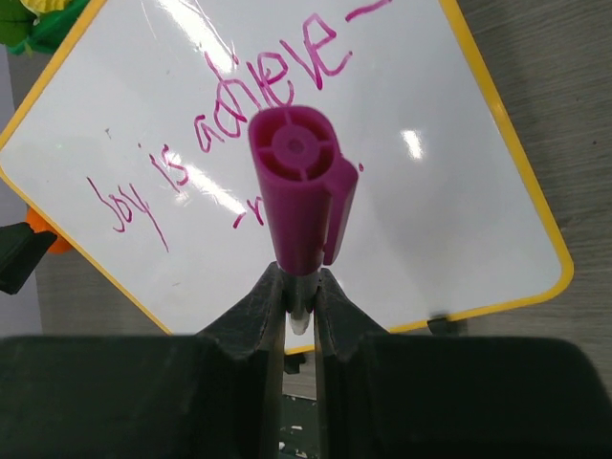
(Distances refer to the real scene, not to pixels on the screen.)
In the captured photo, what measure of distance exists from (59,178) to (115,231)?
5.6cm

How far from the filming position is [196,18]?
0.185m

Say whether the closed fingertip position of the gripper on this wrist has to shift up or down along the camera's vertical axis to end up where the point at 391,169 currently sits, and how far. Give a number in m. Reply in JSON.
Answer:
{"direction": "up", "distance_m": 0.050}

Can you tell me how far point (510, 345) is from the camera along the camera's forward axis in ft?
0.112

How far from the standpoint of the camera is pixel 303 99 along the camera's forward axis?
19.6cm

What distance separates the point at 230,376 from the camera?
0.046 m

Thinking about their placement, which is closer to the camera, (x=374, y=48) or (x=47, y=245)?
(x=374, y=48)

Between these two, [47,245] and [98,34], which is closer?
[98,34]

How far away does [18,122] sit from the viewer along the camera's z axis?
0.855 ft

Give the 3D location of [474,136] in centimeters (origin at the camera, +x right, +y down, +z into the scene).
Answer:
(8.2, -4.5, 18.2)

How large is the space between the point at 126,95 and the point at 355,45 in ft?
0.460

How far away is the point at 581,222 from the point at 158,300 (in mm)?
341

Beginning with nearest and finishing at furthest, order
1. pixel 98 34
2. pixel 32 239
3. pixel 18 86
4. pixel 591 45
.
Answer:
pixel 98 34 < pixel 591 45 < pixel 32 239 < pixel 18 86

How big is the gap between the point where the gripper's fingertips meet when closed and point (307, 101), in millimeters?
97

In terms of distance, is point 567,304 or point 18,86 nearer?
point 567,304

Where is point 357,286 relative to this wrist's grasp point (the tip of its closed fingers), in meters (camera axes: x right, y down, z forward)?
(0.038, 0.023, 0.116)

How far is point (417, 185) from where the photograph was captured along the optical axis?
8.11 inches

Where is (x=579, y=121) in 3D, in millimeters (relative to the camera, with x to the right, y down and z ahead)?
(170, -67, 231)

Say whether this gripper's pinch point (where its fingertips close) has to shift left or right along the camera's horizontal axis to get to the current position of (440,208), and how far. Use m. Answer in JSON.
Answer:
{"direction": "right", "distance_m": 0.078}

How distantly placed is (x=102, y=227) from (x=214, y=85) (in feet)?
0.569

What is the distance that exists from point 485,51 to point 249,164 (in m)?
0.182

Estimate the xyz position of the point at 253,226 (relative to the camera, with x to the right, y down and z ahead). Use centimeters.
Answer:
(-3.7, -0.2, 25.9)

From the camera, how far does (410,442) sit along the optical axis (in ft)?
0.096

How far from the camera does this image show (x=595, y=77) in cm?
22.6

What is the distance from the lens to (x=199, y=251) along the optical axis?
0.953ft

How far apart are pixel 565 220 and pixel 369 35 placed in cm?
17.6

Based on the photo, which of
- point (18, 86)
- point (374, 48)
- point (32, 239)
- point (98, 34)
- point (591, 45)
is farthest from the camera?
point (18, 86)
